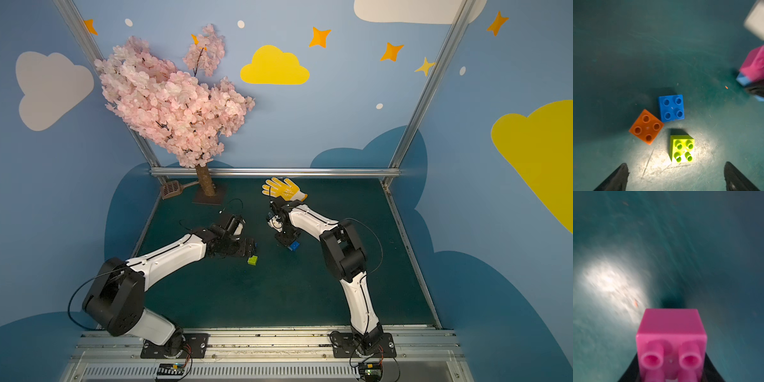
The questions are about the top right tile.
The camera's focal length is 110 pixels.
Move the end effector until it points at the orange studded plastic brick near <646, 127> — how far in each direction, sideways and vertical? 1.4 inches to the left and 0.1 inches up to line up with the orange studded plastic brick near <646, 127>.
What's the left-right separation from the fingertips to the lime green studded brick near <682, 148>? About 0.3 inches to the right.
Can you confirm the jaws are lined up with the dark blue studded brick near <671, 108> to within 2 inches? Yes
